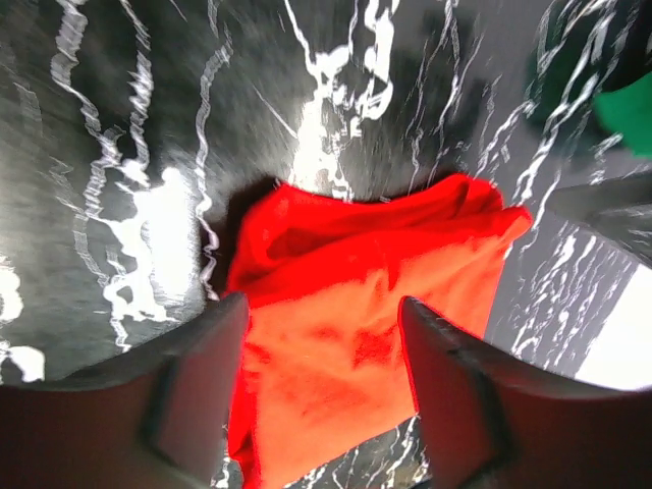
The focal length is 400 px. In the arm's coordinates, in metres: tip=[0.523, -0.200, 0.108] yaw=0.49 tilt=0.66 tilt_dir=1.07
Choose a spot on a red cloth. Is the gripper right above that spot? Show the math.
Red cloth: pixel (324, 267)
Where the gripper would land: (249, 227)
Gap right in the picture ≈ 0.034 m
Gap up in the picture ≈ -0.025 m
Picture right, in the arm's axes = (cos(yaw), sin(yaw)) = (cos(0.49), sin(0.49)) = (0.882, 0.471)
Picture up, in the arm's axes = (-sin(yaw), cos(yaw)) = (-0.471, 0.882)
Move = gap right × picture right + gap up × picture up = 0.034 × (0.882, 0.471) + (-0.025) × (-0.471, 0.882) = (0.042, -0.006) m
Goal = tip + move = (0.523, -0.200) + (0.042, -0.006) = (0.565, -0.206) m
Length of the move = √(0.042² + (-0.006)²) = 0.042 m
Lined up (within 0.02 m)? 0.042 ≥ 0.02, so no
